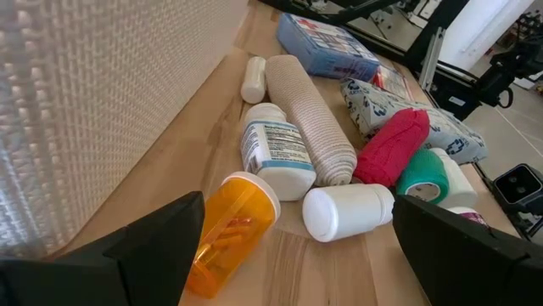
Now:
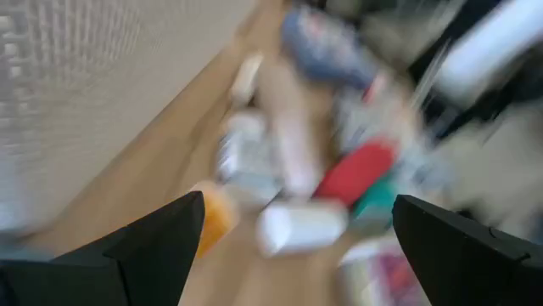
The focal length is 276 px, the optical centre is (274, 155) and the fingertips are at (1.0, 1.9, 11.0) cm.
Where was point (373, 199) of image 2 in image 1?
[416, 175]
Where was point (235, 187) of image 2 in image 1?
[268, 178]
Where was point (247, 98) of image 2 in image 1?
[260, 94]
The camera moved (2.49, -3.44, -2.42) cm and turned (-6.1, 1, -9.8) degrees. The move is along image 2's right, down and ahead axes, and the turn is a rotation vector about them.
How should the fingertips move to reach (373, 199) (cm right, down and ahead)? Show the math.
Same point in image 1: (416, 175)
Lens distortion: small
Corrected for the turn = (416, 175) rotated by (6.1, -1, 9.8) degrees = (406, 169)
Shift in x = 406 - 373 = 33 px
Pixels from centre = 406 - 274 = 132 px
Depth = (focal length × move right - pixels from centre × move ahead) / shift = (276 × 2.49 - 132 × (-2.42)) / 33 = (687.24 - (-319.44)) / 33 = 1006.68 / 33 = 30.5 cm
Right of the camera = (x - centre x) × depth / focal length = (373 - 274) × 30.5 / 276 = 10.9 cm
Down from the camera = (y - centre y) × depth / focal length = (199 - 155) × 30.5 / 276 = 4.9 cm
Offset = (right, down, depth) - fingertips = (10.9, 4.9, 30.5) - (1.0, 1.9, 11.0) = (9.9, 3.0, 19.5) cm
Between the fingers? no
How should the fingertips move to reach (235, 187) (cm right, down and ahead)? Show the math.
Same point in image 1: (268, 178)
Lens distortion: small
Corrected for the turn = (268, 178) rotated by (6.1, -1, 9.8) degrees = (262, 147)
Shift in y = 147 - 187 = -40 px
Pixels from centre = 147 - 155 = -8 px
Depth = (focal length × move down - pixels from centre × move ahead) / shift = (276 × (-3.44) - (-8) × (-2.42)) / (-40) = (-949.44 - 19.36) / (-40) = -968.8 / (-40) = 24.2 cm
Right of the camera = (x - centre x) × depth / focal length = (235 - 274) × 24.2 / 276 = -3.4 cm
Down from the camera = (y - centre y) × depth / focal length = (187 - 155) × 24.2 / 276 = 2.8 cm
Offset = (right, down, depth) - fingertips = (-3.4, 2.8, 24.2) - (1.0, 1.9, 11.0) = (-4.4, 0.9, 13.2) cm
Between the fingers? no
